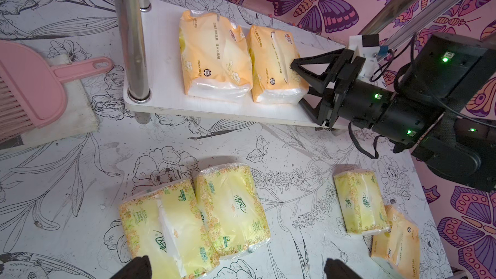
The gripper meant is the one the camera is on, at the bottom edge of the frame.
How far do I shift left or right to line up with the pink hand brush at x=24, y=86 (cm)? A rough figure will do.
left 29
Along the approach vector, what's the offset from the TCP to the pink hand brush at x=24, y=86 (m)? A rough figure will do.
0.21
